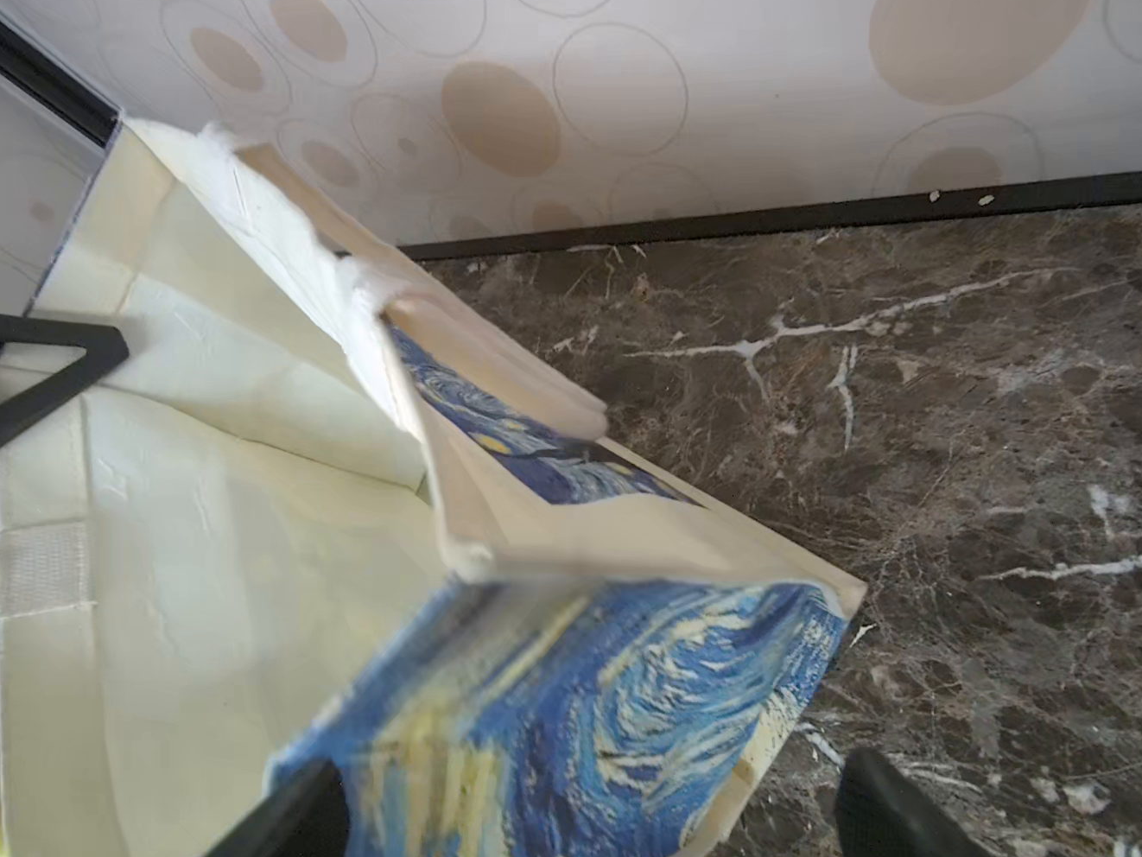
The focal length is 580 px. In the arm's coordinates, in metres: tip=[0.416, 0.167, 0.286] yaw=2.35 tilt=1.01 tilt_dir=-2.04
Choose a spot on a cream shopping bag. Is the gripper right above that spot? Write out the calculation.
Cream shopping bag: at (239, 487)
Going straight down, the gripper lands at: (819, 778)
Offset right in the image ≈ -0.231 m
Offset up in the image ≈ 0.119 m
Image right, in the arm's axes = (cos(yaw), sin(yaw)) = (cos(2.35), sin(2.35)) = (-0.703, 0.711)
Image up, in the arm's axes = (-sin(yaw), cos(yaw)) = (-0.711, -0.703)
Move = offset right · image right + offset up · image up = -0.231 · (-0.703, 0.711) + 0.119 · (-0.711, -0.703) = (0.078, -0.248) m
New position = tip + move = (0.416, 0.167) + (0.078, -0.248) = (0.494, -0.081) m
Distance to move = √(0.078² + (-0.248)²) = 0.260 m
Lined up (within 0.02 m)? 0.260 ≥ 0.02, so no
